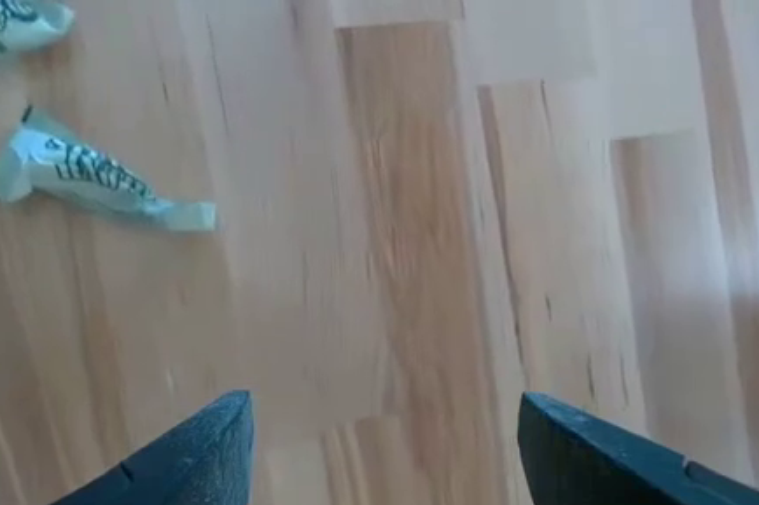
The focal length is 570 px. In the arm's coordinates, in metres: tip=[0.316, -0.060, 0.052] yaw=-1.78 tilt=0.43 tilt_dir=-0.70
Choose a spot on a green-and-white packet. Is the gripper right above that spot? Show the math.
Green-and-white packet: pixel (48, 163)
Where the gripper would land: (325, 381)
Offset right in the image ≈ -0.073 m
Offset up in the image ≈ 0.056 m
Image right, in the arm's axes = (cos(yaw), sin(yaw)) = (cos(-1.78), sin(-1.78)) = (-0.208, -0.978)
Image up, in the arm's axes = (-sin(yaw), cos(yaw)) = (0.978, -0.208)
Move = offset right * image right + offset up * image up = -0.073 * (-0.208, -0.978) + 0.056 * (0.978, -0.208) = (0.070, 0.060) m
New position = tip + move = (0.316, -0.060) + (0.070, 0.060) = (0.386, 0.000) m
Distance to move = sqrt(0.070^2 + 0.060^2) = 0.092 m
Lined up (within 0.02 m)? 0.092 >= 0.02, so no
